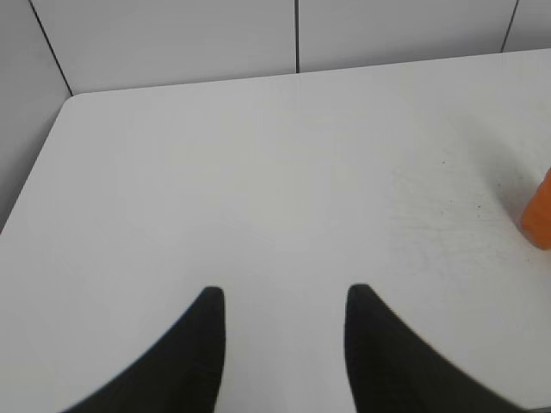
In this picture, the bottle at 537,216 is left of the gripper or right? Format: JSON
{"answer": "right"}
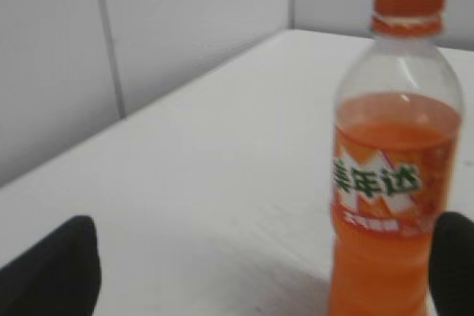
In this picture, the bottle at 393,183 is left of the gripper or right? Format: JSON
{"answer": "right"}
